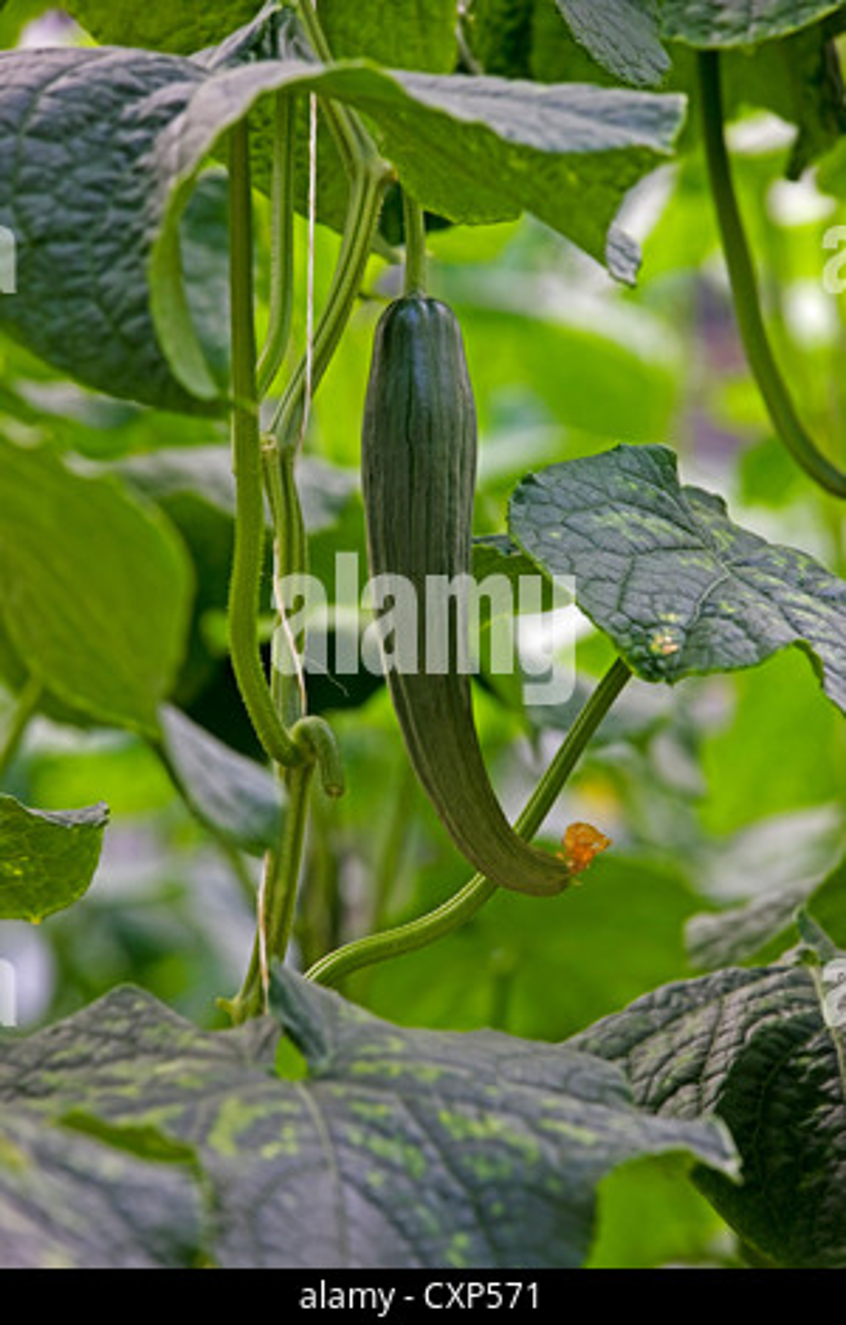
Operator: Jaw opening for the cucumber stem at pixel (246, 477) (mm)? Digits only.
Robot: 9
Operator: Find the true width of the green cucumber at pixel (424, 548). [mm] Digits only.
Robot: 39
Operator: what depth is the cucumber stem at pixel (246, 477) at
[mm] Digits only.
Robot: 996
